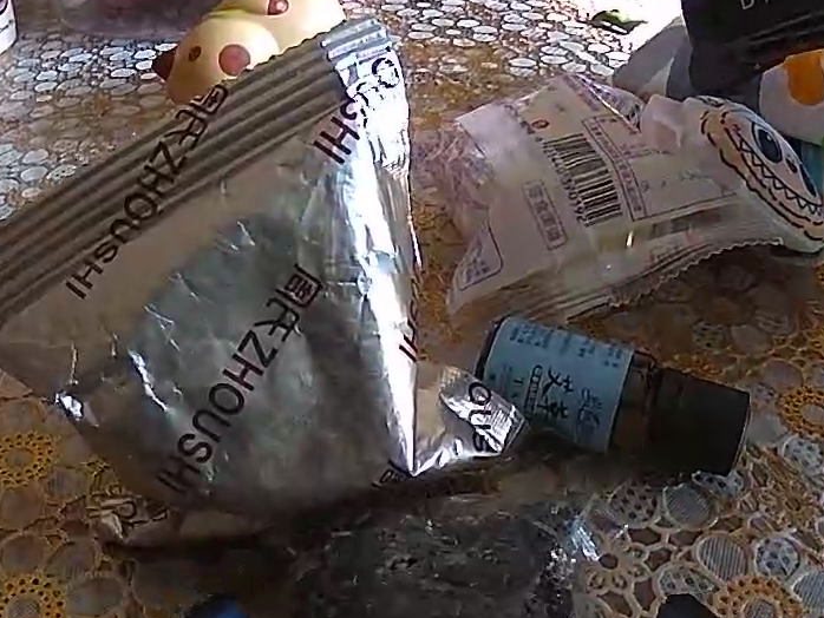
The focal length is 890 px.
[request] Looking from the camera, where would a wedge on the crumpled silver foil pouch at x=226, y=276 stop it from drifting sideways into the flat cartoon-face pouch at x=769, y=169, right or left?
[reply] right
[request] If the crumpled silver foil pouch at x=226, y=276 were put where the flat cartoon-face pouch at x=769, y=169 is and the flat cartoon-face pouch at x=769, y=169 where the crumpled silver foil pouch at x=226, y=276 is, would the flat cartoon-face pouch at x=769, y=169 be moving away from the camera?
[reply] no
[request] Along the camera's left-right direction, which way would the flat cartoon-face pouch at x=769, y=169 have to move to get closer to the crumpled silver foil pouch at x=226, y=276: right or left?
[reply] left
[request] With only the camera's flash as light, would the flat cartoon-face pouch at x=769, y=169 receive less flash light than the crumpled silver foil pouch at x=226, y=276?
[reply] yes
[request] Printing this photo line by line beginning at the top, would the crumpled silver foil pouch at x=226, y=276 start printing earlier than the flat cartoon-face pouch at x=769, y=169?
[reply] no
